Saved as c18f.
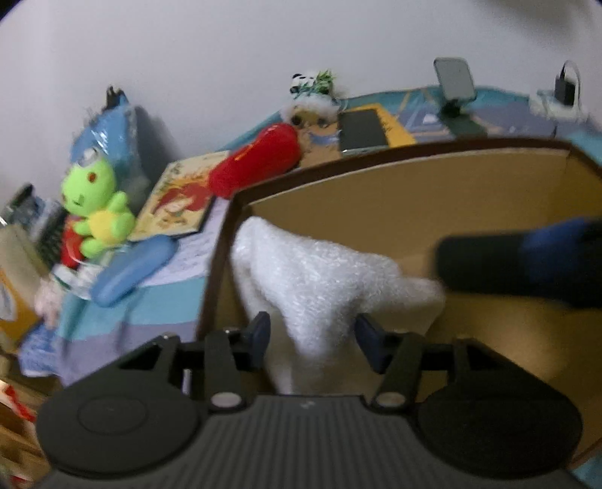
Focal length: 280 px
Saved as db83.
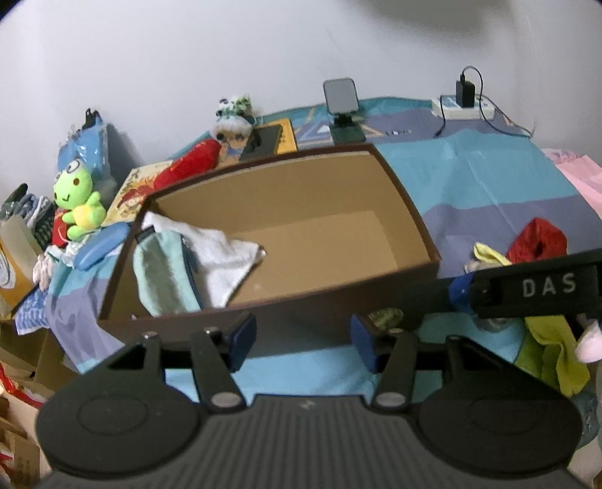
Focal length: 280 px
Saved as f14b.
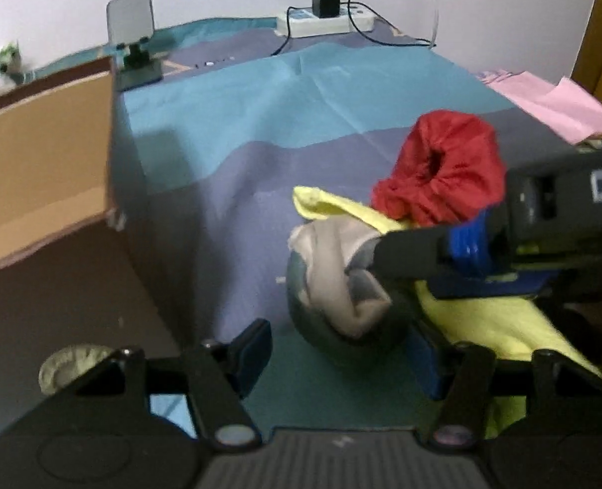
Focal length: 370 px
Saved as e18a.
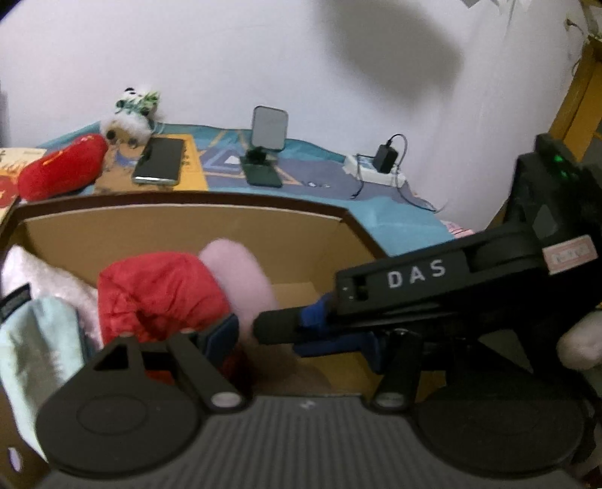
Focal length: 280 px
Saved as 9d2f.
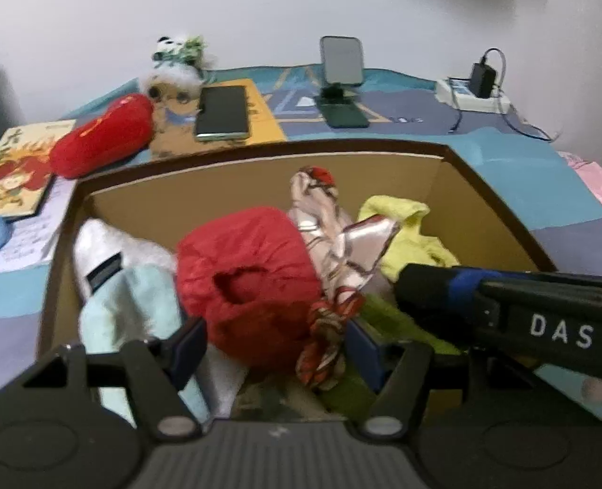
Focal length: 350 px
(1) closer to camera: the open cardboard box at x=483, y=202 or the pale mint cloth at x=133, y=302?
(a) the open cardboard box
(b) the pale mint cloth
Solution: b
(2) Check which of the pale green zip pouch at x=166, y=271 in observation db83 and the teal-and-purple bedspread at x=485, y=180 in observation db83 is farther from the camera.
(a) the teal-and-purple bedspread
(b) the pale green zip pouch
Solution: a
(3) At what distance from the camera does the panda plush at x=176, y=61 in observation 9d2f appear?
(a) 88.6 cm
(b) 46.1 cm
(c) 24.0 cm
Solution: b
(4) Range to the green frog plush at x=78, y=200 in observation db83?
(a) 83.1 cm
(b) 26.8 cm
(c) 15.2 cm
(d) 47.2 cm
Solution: d
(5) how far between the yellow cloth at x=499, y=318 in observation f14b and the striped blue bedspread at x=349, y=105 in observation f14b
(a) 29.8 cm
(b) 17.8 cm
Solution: a
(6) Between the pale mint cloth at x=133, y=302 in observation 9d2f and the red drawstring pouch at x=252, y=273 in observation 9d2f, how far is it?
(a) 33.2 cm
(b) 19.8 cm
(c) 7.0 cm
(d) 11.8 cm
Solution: c
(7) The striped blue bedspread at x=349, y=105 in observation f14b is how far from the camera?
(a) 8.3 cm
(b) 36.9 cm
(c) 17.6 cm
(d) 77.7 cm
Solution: b
